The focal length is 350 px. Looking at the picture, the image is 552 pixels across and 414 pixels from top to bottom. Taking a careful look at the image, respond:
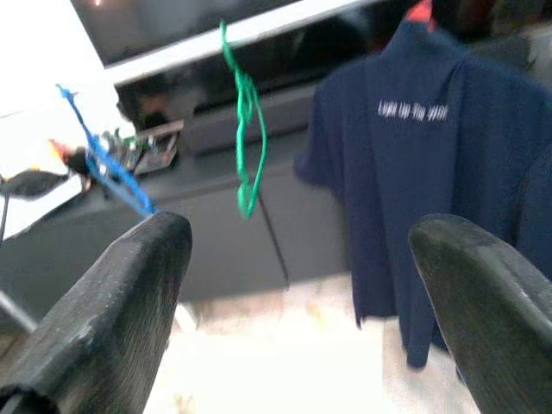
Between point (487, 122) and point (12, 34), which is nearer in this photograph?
point (487, 122)

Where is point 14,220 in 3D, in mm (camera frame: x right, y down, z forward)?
(-635, 32, 829)

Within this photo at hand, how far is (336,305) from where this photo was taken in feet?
3.510

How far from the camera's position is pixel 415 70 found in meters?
0.438

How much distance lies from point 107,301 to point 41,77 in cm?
120.7

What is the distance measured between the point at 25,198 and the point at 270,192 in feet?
2.047

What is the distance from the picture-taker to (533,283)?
0.205 ft

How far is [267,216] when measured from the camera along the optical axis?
789 mm

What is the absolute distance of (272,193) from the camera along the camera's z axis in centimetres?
74.7

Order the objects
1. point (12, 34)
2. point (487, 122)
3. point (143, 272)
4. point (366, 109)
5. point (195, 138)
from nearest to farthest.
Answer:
point (143, 272), point (487, 122), point (366, 109), point (195, 138), point (12, 34)

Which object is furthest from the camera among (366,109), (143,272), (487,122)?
(366,109)

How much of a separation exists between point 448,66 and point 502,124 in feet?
0.301

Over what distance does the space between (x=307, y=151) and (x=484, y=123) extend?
11.61 inches

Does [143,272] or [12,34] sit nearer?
[143,272]

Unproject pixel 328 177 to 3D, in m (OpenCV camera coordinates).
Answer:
(0.092, -0.056, 0.662)

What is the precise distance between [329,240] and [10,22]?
1009 mm

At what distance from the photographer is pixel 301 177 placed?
67.5cm

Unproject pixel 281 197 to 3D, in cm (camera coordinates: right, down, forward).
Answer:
(0.5, -2.1, 75.1)

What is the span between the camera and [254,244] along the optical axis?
0.831 m

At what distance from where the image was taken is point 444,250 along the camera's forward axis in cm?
8.4

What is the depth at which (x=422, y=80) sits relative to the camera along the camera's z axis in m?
0.437

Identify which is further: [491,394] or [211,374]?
[211,374]

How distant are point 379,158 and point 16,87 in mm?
1072
